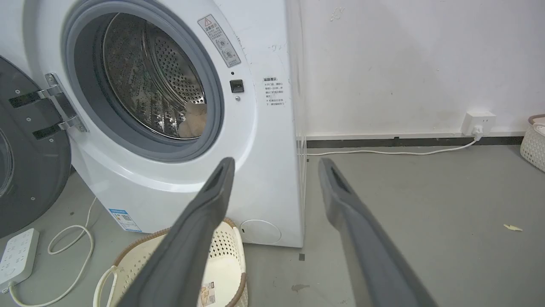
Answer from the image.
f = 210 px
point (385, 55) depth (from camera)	0.74 metres
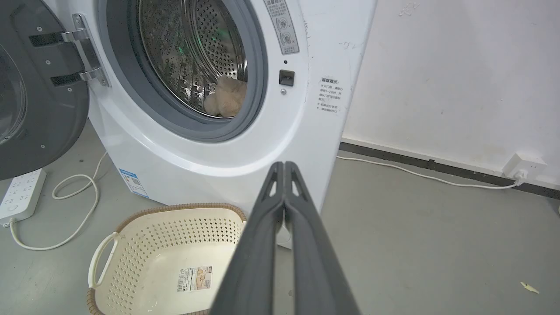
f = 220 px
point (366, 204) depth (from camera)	0.74 metres
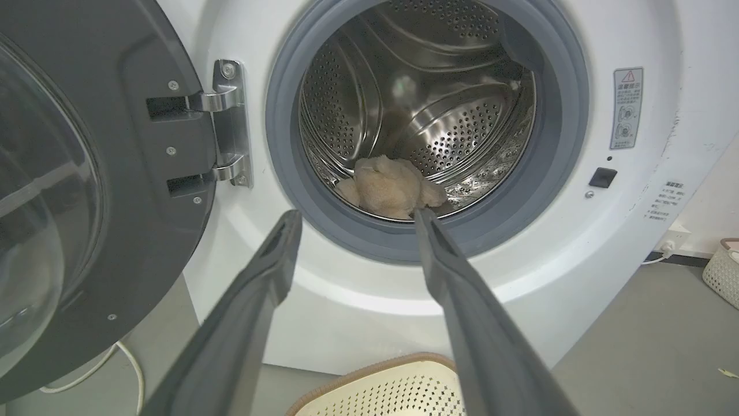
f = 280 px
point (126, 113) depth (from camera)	0.22 metres
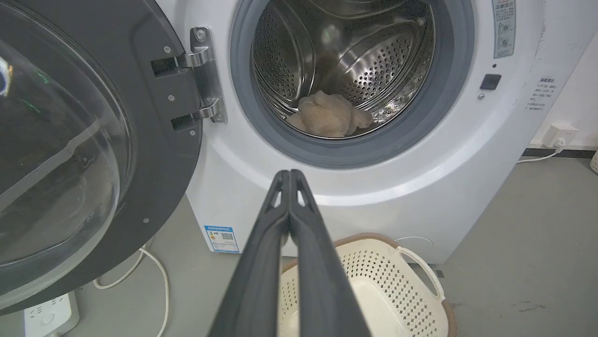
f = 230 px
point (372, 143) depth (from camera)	0.43 metres
